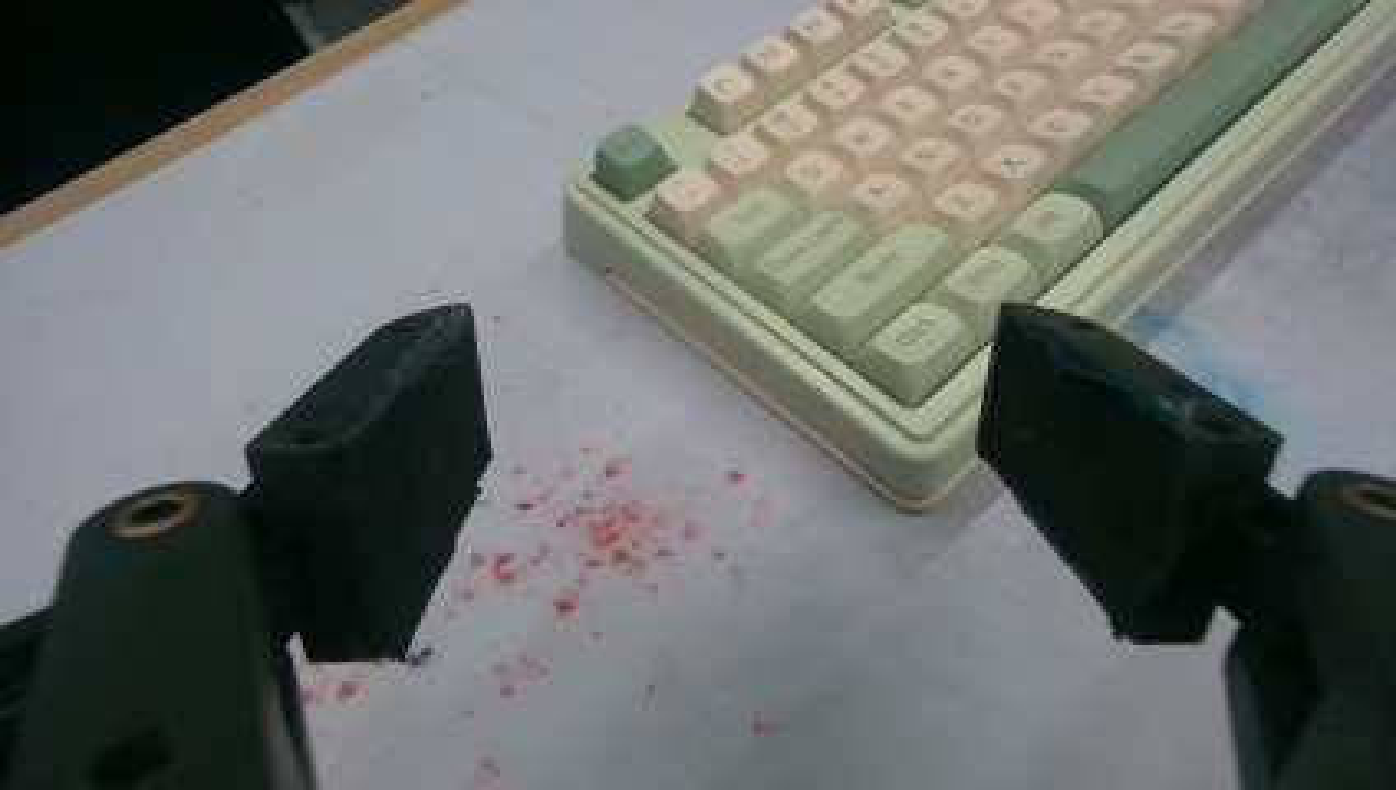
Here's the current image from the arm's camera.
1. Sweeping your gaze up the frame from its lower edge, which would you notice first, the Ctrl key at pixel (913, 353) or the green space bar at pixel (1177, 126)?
the Ctrl key
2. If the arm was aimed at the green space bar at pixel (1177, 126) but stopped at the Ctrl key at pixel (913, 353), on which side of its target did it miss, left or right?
left
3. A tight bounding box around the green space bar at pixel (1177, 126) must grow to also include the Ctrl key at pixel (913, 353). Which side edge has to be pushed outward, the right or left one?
left
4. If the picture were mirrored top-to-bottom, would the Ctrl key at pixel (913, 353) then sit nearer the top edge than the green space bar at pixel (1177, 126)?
yes
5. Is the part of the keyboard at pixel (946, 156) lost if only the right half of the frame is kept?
no
